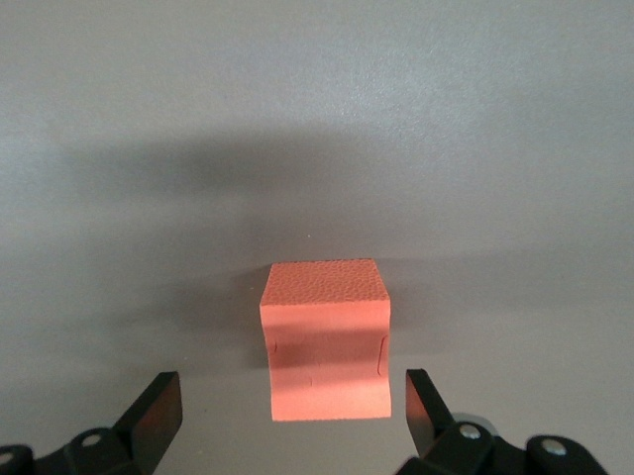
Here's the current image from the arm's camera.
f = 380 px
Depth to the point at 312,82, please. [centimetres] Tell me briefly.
The point at 312,82 sits 20.3 centimetres from the camera.

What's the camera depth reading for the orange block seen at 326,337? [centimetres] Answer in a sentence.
The distance from the camera to the orange block seen at 326,337 is 18.1 centimetres.

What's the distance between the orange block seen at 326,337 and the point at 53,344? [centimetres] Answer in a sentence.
In the real scene, the orange block seen at 326,337 and the point at 53,344 are separated by 19.1 centimetres, point to point.

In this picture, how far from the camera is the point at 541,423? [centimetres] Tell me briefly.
The point at 541,423 is at a depth of 26.3 centimetres.

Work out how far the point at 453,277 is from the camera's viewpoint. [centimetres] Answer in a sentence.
The distance from the camera to the point at 453,277 is 23.3 centimetres.

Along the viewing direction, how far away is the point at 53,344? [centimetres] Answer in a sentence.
The point at 53,344 appears at a camera distance of 24.9 centimetres.

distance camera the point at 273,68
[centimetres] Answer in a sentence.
Seen from the camera, the point at 273,68 lies at a depth of 20.2 centimetres.

